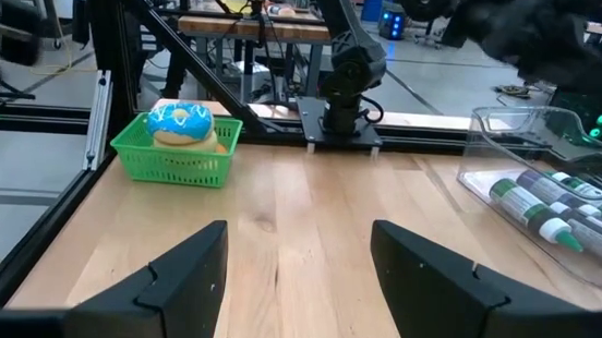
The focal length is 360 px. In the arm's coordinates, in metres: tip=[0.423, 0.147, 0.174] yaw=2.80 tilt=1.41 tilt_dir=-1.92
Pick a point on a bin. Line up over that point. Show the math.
Bin: at (550, 189)
Where the gripper would land: below the image
Error right in the image ~ 0.306 m
Error up in the image ~ 0.248 m
Image right, in the arm's axes = (cos(yaw), sin(yaw)) = (cos(2.80), sin(2.80)) = (-0.942, 0.335)
Image up, in the arm's axes = (-sin(yaw), cos(yaw)) = (-0.335, -0.942)
Move = error right * image right + error up * image up = 0.306 * (-0.942, 0.335) + 0.248 * (-0.335, -0.942) = (-0.371, -0.131) m
Goal = tip + move = (0.423, 0.147) + (-0.371, -0.131) = (0.052, 0.016) m
Distance to move = sqrt((-0.371)**2 + (-0.131)**2) = 0.393 m
Lined up before the move (within 0.02 m)? 0.393 >= 0.02, so no
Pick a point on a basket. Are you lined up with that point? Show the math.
Basket: at (177, 168)
Where the gripper would land: below the image
Error right in the image ~ -0.120 m
Error up in the image ~ 0.300 m
Image right, in the arm's axes = (cos(yaw), sin(yaw)) = (cos(2.80), sin(2.80)) = (-0.942, 0.335)
Image up, in the arm's axes = (-sin(yaw), cos(yaw)) = (-0.335, -0.942)
Move = error right * image right + error up * image up = -0.120 * (-0.942, 0.335) + 0.300 * (-0.335, -0.942) = (0.013, -0.323) m
Goal = tip + move = (0.423, 0.147) + (0.013, -0.323) = (0.436, -0.176) m
Distance to move = sqrt(0.013**2 + (-0.323)**2) = 0.323 m
Lined up (within 0.02 m)? 0.323 >= 0.02, so no
